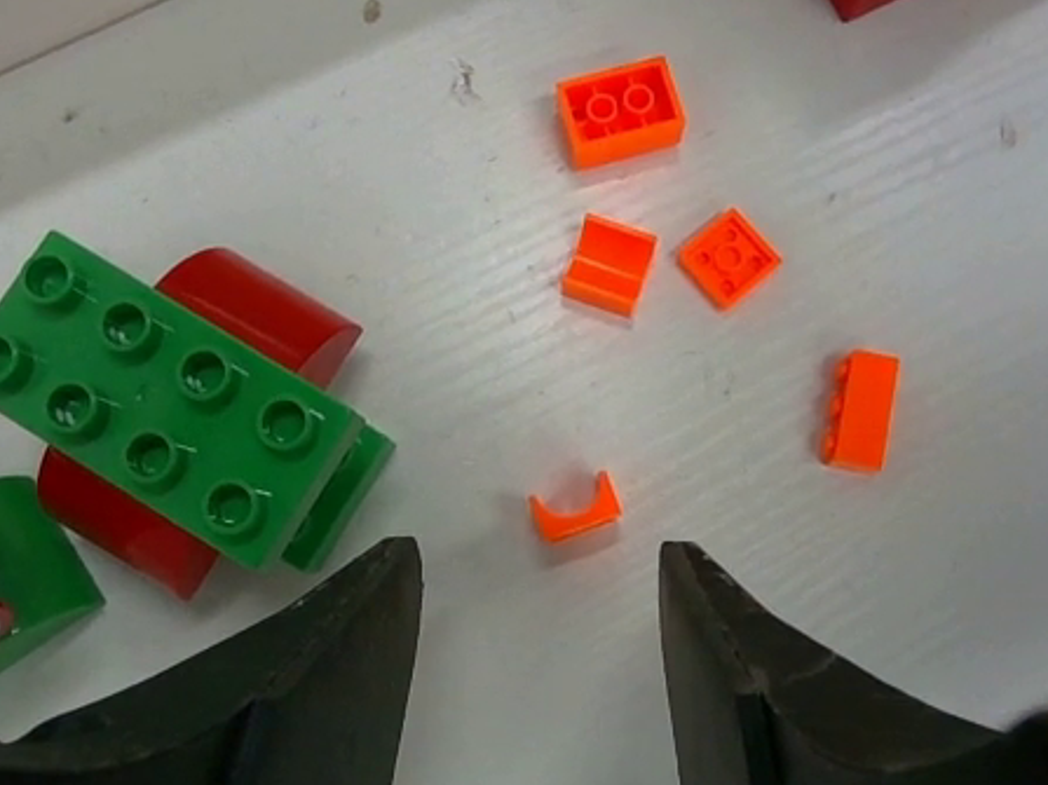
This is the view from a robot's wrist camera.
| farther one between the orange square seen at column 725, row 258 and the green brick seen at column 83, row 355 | The orange square. |
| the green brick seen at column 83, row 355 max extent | 6.3 cm. |
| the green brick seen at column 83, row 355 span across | 3.0 cm. |
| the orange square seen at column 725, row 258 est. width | 1.6 cm. |
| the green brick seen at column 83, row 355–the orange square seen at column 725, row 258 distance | 12.4 cm. |
